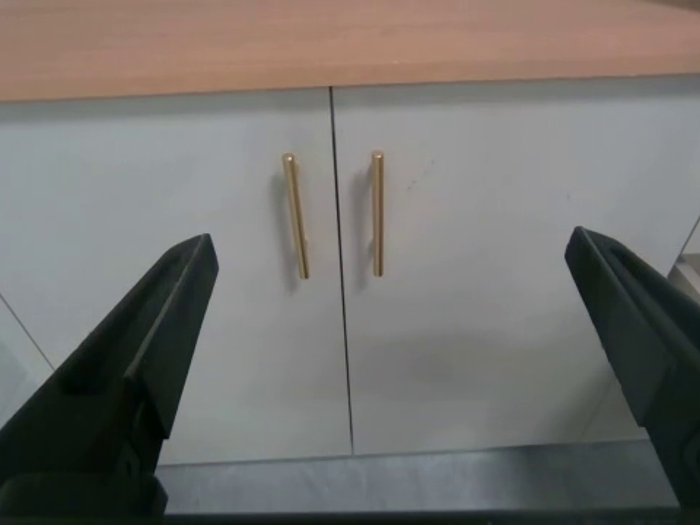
Input: what depth is the spot at pixel [537, 426] at
Give it in centimetres. A rough figure will do.
Output: 72 cm
Input: What depth would a depth sensor at the camera report for the spot at pixel [620, 60]? Give it in centimetres. A rough figure will do.
Output: 35 cm
Input: Is the spot at pixel [301, 196] more distant from the camera than 21 cm? Write 1 for yes and 0 for no.
Output: 1
Input: Is the separation between the spot at pixel [91, 110] and the camera under 67 cm? Write 1 for yes and 0 for no.
Output: 1
Input: From the camera's point of view, is the spot at pixel [282, 50] more than 20 cm away? Write 1 for yes and 0 for no.
Output: 1
Input: What's the camera's distance to the spot at pixel [382, 85]? Give it in centimetres. A rough figure will do.
Output: 36 cm
Input: Distance of the spot at pixel [624, 145] from the lens? Give it in centimetres. A rough figure will do.
Output: 40 cm
